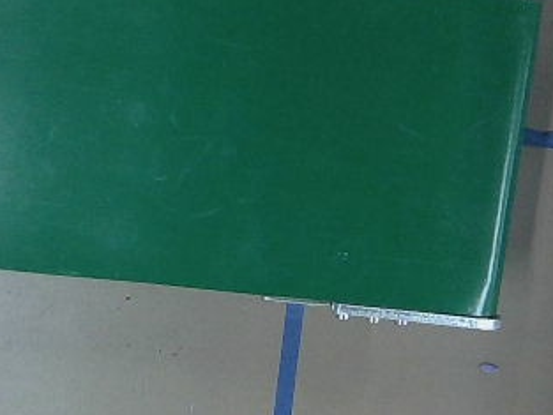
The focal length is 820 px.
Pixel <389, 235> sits 0.379 m from the camera.
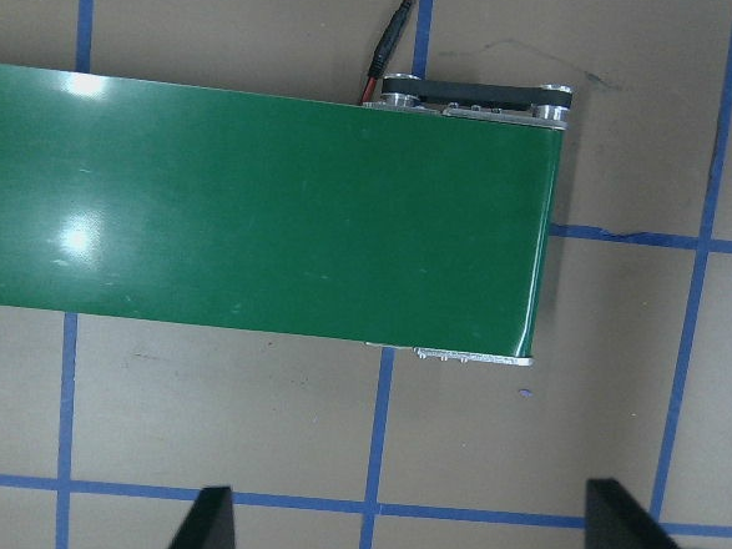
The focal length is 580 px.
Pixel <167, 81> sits 0.413 m from the camera.
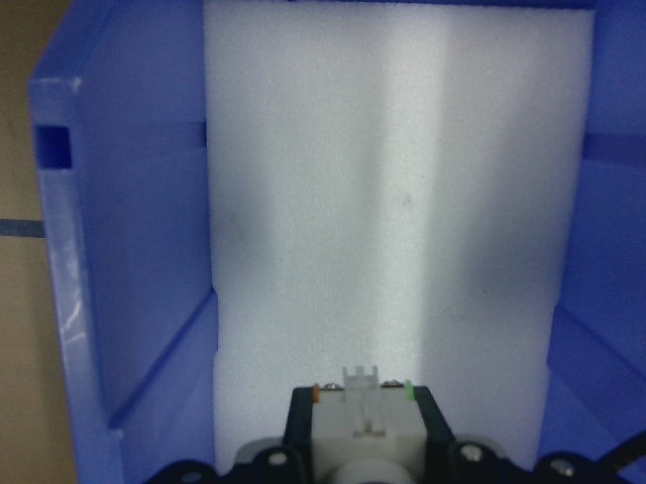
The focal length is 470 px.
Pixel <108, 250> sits 0.144 m from the camera.
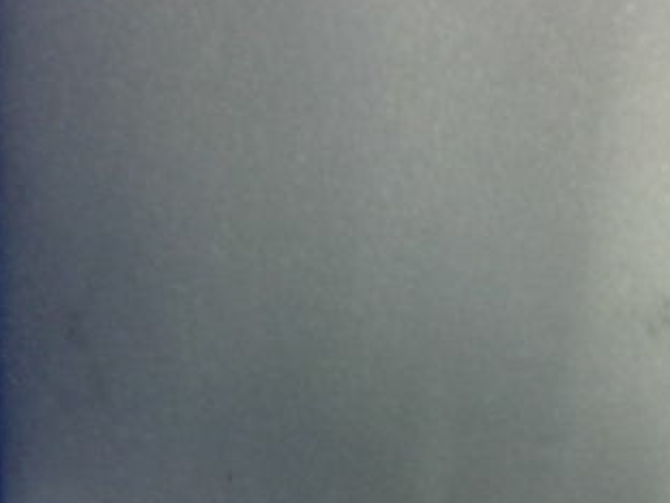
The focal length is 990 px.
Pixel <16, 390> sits 0.172 m from the camera.
